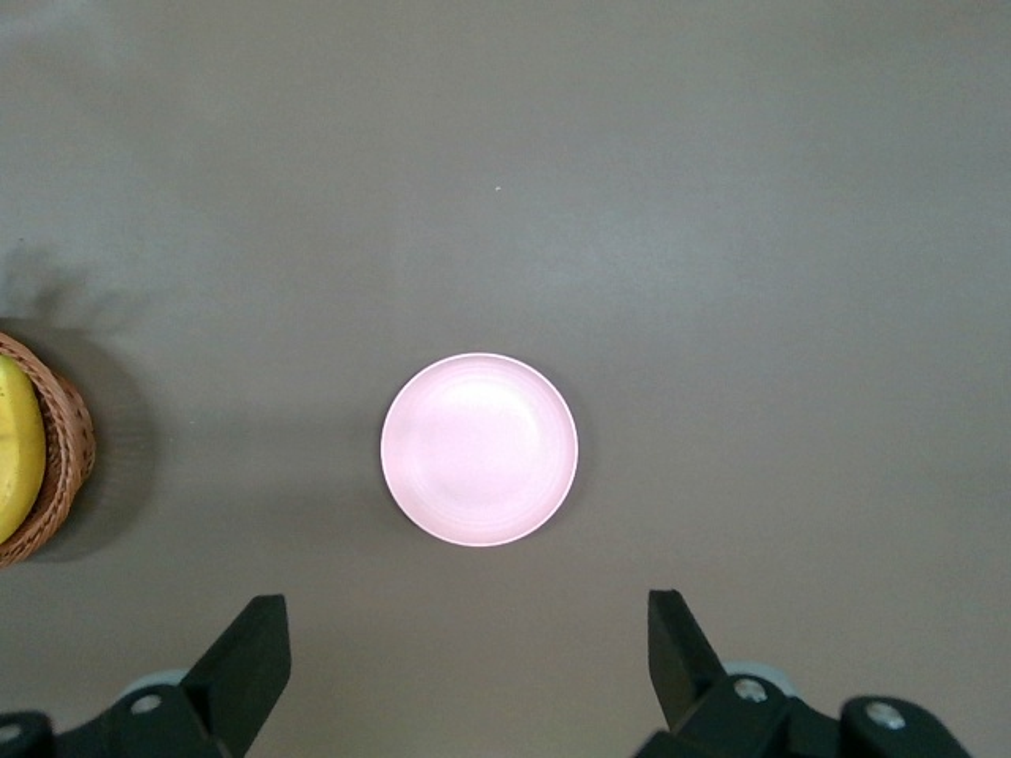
the pink plate width (real) ... 20.0 cm.
